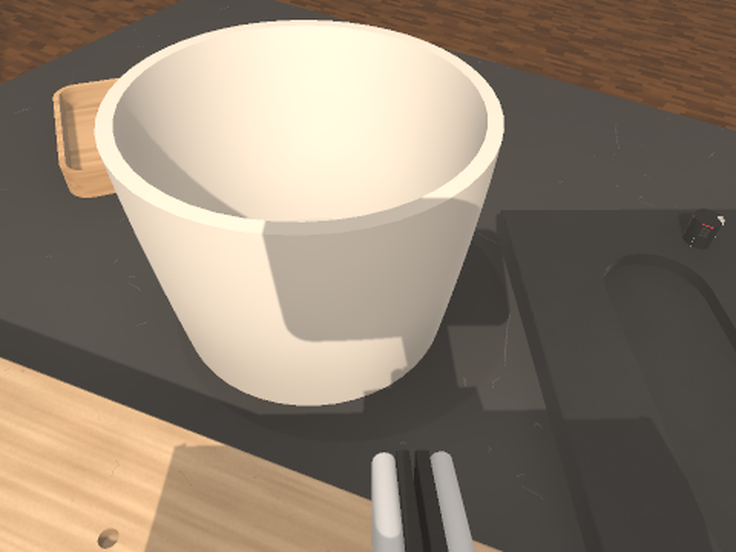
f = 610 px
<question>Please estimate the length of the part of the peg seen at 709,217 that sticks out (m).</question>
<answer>0.012</answer>
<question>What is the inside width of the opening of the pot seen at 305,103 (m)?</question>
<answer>0.106</answer>
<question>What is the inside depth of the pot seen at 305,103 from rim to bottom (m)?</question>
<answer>0.081</answer>
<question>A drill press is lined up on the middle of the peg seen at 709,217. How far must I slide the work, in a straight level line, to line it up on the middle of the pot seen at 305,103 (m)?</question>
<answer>0.157</answer>
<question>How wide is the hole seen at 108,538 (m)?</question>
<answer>0.005</answer>
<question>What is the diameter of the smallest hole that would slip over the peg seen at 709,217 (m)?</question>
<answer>0.011</answer>
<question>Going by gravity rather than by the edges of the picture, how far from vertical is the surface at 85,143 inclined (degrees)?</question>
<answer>90</answer>
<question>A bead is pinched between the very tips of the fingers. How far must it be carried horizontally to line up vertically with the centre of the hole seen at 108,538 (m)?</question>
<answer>0.067</answer>
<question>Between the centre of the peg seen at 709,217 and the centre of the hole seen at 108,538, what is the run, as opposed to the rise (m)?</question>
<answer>0.234</answer>
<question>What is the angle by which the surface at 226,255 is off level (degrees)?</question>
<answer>87</answer>
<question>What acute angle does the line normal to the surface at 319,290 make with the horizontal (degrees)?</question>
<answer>5</answer>
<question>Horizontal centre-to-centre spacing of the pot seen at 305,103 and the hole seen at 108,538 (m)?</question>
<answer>0.111</answer>
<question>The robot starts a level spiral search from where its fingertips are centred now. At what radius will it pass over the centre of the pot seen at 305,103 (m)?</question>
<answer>0.115</answer>
